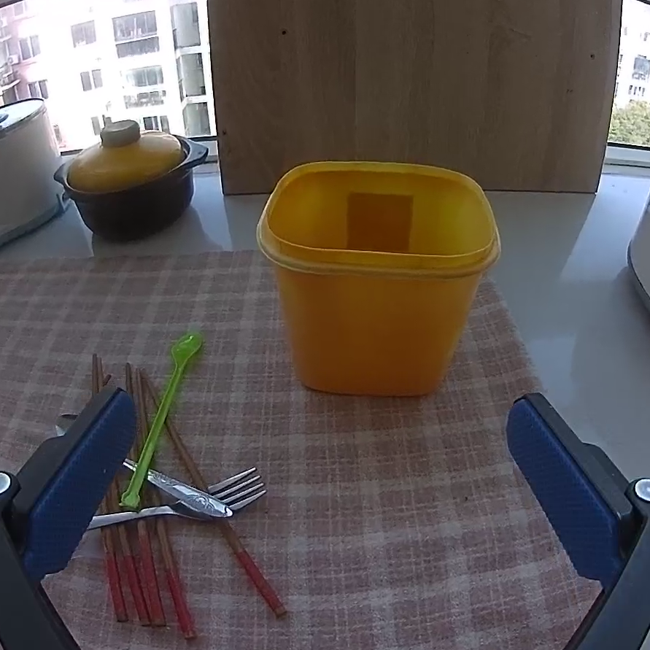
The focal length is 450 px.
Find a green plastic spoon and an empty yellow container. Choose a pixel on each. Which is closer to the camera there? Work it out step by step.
Green plastic spoon: pixel (162, 421), depth ≈ 29.7 cm
Empty yellow container: pixel (377, 292), depth ≈ 24.7 cm
Compare the depths: 24.7 < 29.7
Answer: empty yellow container
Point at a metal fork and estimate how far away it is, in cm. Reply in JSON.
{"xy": [235, 491], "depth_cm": 26.5}
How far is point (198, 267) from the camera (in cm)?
45.5
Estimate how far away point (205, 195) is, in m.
0.58
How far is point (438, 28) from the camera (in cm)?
47.3
